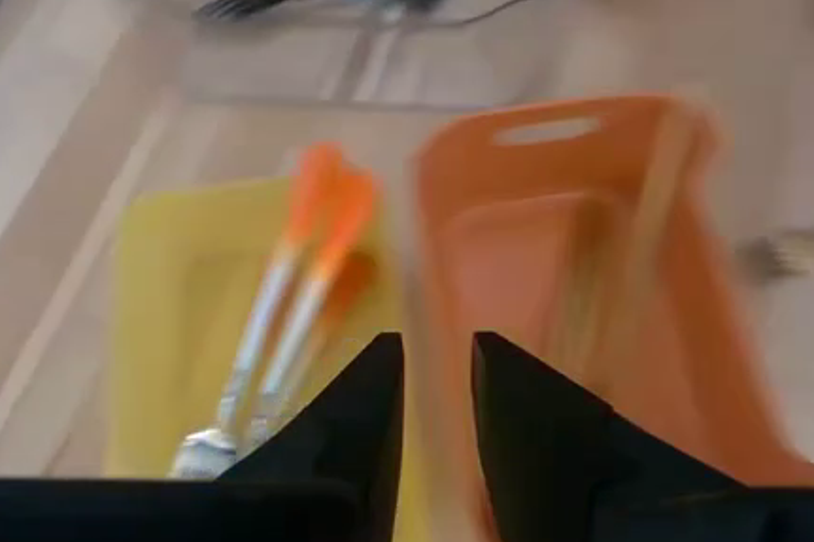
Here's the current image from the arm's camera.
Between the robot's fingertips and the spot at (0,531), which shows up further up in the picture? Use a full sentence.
The robot's fingertips are further up in the picture.
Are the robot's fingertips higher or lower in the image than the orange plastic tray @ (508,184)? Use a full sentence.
The robot's fingertips are lower in the image.
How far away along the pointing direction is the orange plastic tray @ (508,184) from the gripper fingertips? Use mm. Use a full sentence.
Measured along the approach axis, the fingertips are short of the orange plastic tray @ (508,184) by 232 mm.
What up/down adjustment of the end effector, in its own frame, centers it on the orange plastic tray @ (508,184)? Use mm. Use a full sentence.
For the arm to point straight at the orange plastic tray @ (508,184), its up/down shift in gripper coordinates is 25 mm down.
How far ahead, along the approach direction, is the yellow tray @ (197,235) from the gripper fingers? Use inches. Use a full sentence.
The yellow tray @ (197,235) lies ahead of the gripper tips, along the gripper axis, by 8.1 in.
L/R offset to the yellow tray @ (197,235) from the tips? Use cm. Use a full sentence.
Centering the tool tip on the yellow tray @ (197,235) calls for a sideways translation of 10.5 cm left.
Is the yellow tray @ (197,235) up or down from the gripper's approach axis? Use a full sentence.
In the gripper frame, pointing straight at the yellow tray @ (197,235) requires the gripper to move down.
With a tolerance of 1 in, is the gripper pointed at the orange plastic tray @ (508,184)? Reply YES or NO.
NO.
